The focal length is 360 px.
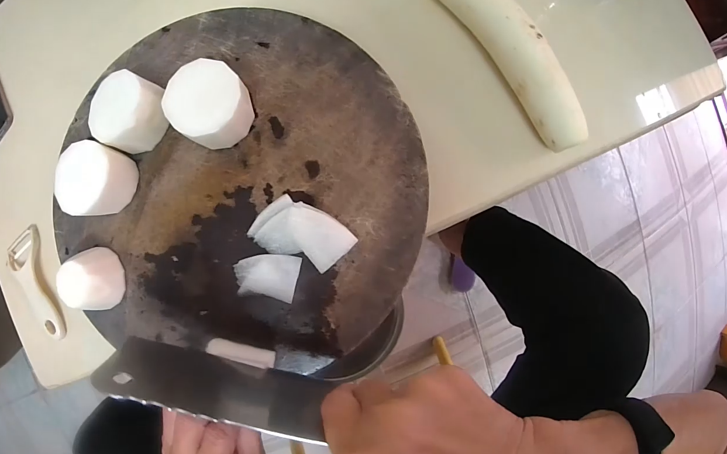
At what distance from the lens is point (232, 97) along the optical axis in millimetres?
204

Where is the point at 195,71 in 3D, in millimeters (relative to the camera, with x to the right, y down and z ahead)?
(-104, -107, 204)

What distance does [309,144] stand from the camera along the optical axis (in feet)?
0.81

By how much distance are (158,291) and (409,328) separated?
61.8cm

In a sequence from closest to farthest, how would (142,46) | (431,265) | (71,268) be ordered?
1. (71,268)
2. (142,46)
3. (431,265)

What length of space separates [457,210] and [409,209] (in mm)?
65

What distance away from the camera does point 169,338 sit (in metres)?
0.24

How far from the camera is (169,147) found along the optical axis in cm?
24.1

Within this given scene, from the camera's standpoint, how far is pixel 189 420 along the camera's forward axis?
172 millimetres

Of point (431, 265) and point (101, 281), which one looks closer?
point (101, 281)

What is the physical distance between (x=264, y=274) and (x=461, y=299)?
2.068ft

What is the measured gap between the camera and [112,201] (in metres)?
0.21

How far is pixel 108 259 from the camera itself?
0.728ft

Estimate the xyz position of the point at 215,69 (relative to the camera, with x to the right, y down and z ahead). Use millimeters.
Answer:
(-89, -106, 204)

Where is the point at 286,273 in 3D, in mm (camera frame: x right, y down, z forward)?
(-52, 31, 240)

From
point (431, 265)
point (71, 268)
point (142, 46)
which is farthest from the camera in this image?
point (431, 265)

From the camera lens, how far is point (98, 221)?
23.3 centimetres

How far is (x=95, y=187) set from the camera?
194 mm

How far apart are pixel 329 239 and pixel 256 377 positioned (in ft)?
0.34

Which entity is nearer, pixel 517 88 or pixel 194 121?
pixel 194 121

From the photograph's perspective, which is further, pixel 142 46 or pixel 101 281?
pixel 142 46

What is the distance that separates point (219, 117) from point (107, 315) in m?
0.19

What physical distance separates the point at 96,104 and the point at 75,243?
123mm
